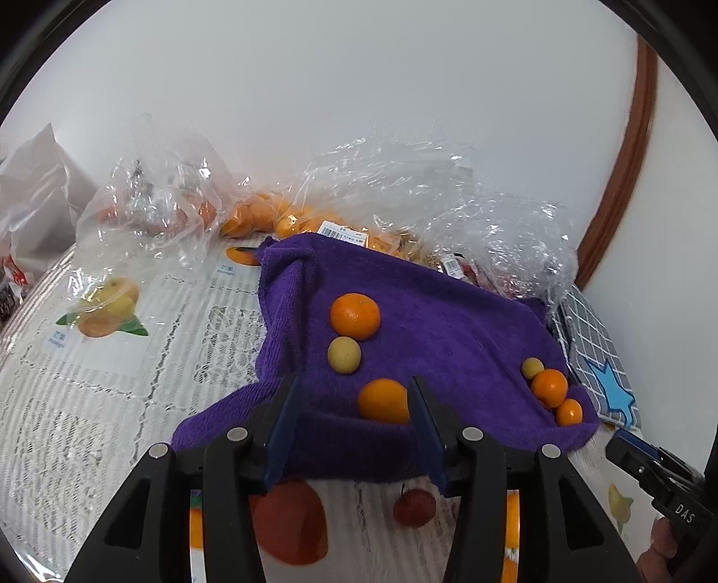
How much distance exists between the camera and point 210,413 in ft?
0.358

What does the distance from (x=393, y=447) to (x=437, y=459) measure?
0.066m

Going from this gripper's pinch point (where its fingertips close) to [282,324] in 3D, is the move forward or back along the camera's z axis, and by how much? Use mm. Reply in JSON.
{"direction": "forward", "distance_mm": 36}

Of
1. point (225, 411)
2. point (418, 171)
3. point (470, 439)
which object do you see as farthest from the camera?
point (418, 171)

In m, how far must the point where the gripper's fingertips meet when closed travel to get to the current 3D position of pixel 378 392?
0.031

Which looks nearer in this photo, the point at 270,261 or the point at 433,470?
the point at 433,470

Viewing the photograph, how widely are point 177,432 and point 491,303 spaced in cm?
35.8

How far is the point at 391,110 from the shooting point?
329 mm

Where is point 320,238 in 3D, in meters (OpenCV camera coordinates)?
(-0.036, -0.075, 0.277)

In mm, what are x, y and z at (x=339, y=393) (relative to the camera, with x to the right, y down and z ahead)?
(-11, 55, 177)

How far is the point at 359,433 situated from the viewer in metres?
0.126

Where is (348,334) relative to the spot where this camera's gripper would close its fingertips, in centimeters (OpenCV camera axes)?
(-0.4, -1.7, 8.1)

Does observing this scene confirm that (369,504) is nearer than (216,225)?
Yes

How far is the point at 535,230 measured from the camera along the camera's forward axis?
32.8cm

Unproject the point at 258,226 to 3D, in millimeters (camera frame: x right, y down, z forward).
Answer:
(-120, -104, 315)

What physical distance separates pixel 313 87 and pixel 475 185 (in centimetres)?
29.5

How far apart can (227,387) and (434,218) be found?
1.142ft

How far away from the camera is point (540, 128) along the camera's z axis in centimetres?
35.7

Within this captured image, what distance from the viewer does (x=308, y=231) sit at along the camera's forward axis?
317 mm

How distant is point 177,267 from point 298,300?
127 mm

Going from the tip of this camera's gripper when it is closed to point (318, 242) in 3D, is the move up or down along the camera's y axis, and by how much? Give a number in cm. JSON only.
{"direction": "up", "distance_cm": 10.4}

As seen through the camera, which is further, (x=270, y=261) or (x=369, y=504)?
(x=270, y=261)

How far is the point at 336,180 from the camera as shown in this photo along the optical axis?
0.335m

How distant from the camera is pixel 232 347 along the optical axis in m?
0.180

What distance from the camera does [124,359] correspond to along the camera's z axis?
0.435 ft

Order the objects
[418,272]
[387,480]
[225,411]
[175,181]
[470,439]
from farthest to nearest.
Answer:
[418,272], [175,181], [387,480], [225,411], [470,439]

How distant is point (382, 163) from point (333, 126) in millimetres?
93
